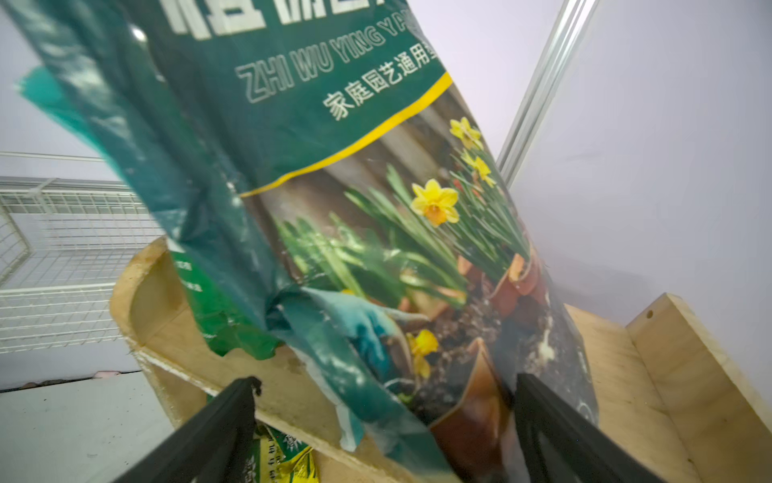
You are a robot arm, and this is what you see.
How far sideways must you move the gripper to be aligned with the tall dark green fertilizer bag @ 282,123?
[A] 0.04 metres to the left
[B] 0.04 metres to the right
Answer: [A] 0.04 metres to the left
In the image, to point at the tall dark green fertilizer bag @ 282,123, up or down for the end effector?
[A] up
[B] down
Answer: [A] up
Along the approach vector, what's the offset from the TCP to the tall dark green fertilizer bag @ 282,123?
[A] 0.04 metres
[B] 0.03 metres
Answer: [A] 0.04 metres
